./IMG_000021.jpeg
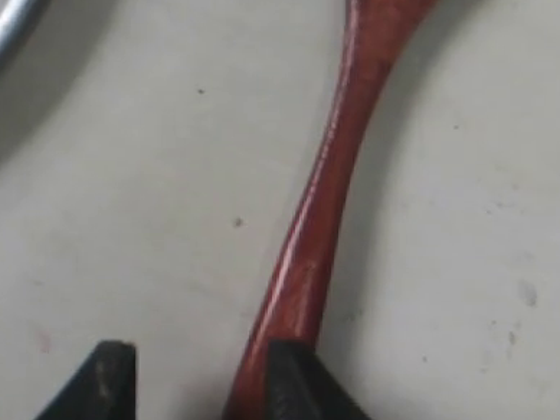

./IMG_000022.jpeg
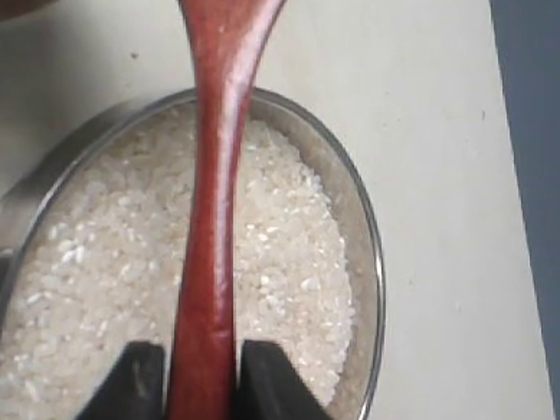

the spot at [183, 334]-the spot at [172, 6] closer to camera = spot at [183, 334]
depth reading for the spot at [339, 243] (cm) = 23.3
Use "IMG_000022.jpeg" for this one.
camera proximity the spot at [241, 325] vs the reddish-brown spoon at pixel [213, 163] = reddish-brown spoon at pixel [213, 163]
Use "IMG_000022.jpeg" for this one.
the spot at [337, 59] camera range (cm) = 32.6
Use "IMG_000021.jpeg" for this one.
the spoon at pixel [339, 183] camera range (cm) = 12.6
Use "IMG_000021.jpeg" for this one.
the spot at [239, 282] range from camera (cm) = 14.1
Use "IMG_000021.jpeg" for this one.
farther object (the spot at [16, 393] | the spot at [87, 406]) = spot at [16, 393]
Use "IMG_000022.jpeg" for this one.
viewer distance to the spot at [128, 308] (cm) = 16.9
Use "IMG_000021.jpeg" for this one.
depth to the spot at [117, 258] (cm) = 13.9
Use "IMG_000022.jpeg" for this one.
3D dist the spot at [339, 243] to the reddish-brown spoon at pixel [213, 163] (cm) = 12.9
